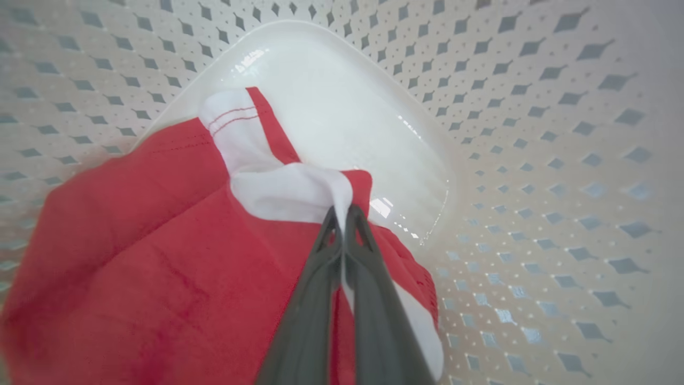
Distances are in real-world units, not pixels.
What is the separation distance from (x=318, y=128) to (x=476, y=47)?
0.330 feet

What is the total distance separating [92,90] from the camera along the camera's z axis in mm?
113

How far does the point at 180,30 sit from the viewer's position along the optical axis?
0.130 metres

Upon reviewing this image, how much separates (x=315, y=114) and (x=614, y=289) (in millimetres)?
167

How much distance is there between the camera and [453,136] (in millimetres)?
150

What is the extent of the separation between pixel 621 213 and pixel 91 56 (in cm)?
21.5

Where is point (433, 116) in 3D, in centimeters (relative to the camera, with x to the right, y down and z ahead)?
(5.3, -5.2, 15.3)

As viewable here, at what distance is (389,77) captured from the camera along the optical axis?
151mm

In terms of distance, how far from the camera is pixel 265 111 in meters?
0.157

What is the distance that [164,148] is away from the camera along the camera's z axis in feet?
0.491

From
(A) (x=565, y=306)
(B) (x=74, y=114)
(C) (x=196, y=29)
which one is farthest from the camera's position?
(C) (x=196, y=29)

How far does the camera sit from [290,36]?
156 millimetres

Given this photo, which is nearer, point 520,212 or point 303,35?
point 520,212

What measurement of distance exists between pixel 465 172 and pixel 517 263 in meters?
0.061

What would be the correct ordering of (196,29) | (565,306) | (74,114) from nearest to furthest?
(565,306)
(74,114)
(196,29)

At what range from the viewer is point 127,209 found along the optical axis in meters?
0.136

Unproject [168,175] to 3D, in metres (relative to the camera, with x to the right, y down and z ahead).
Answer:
(-0.104, -0.017, 0.148)

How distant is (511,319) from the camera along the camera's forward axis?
10.4 cm

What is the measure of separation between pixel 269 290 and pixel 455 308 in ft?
0.309

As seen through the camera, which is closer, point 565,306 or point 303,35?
point 565,306

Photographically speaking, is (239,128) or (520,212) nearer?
(520,212)

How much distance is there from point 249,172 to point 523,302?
0.143 metres

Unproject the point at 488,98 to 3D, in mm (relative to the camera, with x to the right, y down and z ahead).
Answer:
(68, -50, 119)
